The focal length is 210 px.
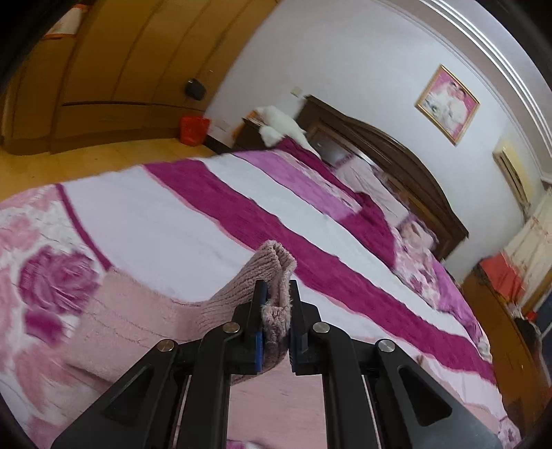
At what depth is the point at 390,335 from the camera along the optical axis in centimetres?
36.7

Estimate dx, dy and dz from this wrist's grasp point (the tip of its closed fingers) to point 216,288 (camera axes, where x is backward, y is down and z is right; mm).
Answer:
(-122, 36, -74)

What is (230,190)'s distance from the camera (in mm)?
506

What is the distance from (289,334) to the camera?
78mm

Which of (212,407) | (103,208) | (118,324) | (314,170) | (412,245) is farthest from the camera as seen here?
(314,170)

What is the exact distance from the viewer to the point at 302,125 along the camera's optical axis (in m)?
1.694

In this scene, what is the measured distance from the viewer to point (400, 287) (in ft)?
1.937

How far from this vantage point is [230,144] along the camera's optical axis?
201.6cm

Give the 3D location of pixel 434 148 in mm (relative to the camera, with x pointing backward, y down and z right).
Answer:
(-1445, -774, 1473)

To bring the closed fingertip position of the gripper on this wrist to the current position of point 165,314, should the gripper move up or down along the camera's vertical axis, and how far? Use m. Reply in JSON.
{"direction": "down", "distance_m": 0.049}

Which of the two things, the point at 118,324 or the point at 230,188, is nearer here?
the point at 118,324

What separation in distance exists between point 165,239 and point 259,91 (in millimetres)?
2019

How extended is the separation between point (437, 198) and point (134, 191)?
218.8cm

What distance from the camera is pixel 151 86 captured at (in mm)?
1111

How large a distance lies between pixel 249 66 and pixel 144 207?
2.129m

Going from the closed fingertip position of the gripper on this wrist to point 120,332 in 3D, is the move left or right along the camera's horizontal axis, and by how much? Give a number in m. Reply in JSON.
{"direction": "left", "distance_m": 0.144}

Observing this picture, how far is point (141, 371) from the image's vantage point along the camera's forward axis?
47mm

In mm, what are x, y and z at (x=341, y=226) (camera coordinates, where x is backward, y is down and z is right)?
(-730, -21, 231)

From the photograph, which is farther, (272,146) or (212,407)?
(272,146)

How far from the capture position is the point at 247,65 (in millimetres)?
1654

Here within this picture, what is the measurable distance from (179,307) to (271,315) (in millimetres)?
159

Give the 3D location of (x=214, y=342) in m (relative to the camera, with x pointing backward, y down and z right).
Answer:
(-0.065, 0.038, -0.021)

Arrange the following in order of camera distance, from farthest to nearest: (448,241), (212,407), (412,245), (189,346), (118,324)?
(448,241), (412,245), (118,324), (189,346), (212,407)

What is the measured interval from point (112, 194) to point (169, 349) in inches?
12.73

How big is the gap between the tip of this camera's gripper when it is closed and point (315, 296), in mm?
240

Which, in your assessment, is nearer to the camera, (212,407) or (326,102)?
(212,407)
